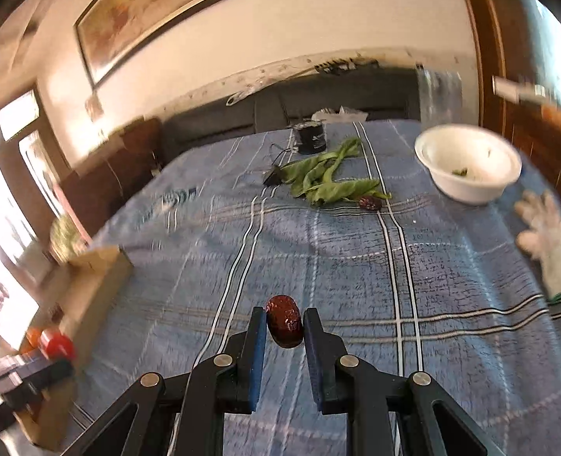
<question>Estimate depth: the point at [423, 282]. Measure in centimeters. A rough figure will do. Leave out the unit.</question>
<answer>17</answer>
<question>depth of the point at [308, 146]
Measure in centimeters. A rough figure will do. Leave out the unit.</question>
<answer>43</answer>
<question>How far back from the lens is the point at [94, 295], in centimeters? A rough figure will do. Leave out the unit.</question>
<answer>22</answer>
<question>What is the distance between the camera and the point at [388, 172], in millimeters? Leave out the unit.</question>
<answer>323</answer>
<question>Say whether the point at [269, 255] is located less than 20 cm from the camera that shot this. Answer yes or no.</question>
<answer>No</answer>
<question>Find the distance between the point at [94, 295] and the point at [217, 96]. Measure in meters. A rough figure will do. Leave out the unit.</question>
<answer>1.61</answer>
